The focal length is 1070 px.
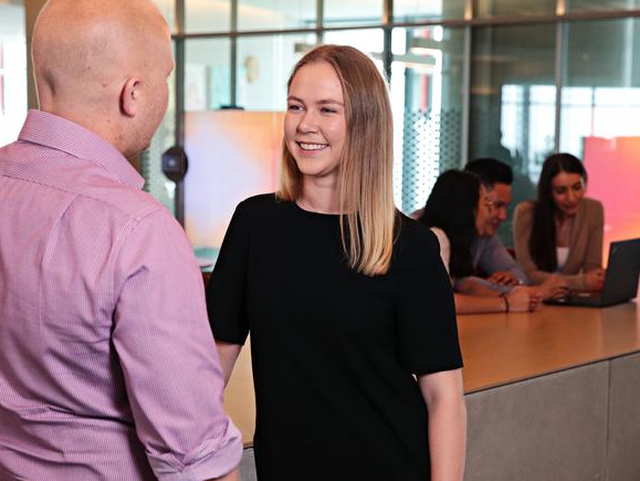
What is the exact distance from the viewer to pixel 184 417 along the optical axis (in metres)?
1.36

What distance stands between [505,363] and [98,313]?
2072mm

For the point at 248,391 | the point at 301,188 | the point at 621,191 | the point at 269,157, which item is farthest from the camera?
the point at 269,157

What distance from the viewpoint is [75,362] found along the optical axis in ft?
4.47

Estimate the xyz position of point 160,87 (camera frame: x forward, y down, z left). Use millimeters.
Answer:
(1438, -204, 213)

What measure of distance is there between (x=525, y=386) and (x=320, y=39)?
304 inches

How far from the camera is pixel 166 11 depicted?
11.3m

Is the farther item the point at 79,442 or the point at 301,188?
the point at 301,188

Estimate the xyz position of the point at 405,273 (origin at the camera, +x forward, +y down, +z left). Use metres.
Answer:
(1.90, 0.06, -0.15)

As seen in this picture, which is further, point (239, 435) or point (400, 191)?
point (400, 191)

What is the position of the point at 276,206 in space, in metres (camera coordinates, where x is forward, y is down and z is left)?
(2.01, -0.06, 0.08)

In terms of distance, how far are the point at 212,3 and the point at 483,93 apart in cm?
327

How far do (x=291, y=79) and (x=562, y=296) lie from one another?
9.50ft

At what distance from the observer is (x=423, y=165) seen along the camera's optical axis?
9520 mm

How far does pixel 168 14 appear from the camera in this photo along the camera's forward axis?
37.0 ft

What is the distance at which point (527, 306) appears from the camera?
4348 mm

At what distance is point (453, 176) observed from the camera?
4.45 m

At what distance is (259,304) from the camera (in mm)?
1943

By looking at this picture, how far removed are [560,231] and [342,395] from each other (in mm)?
3725

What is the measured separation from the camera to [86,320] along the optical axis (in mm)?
1338

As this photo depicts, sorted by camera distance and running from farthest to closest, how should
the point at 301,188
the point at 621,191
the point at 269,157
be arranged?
the point at 269,157 → the point at 621,191 → the point at 301,188

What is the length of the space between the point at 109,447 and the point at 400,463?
70cm
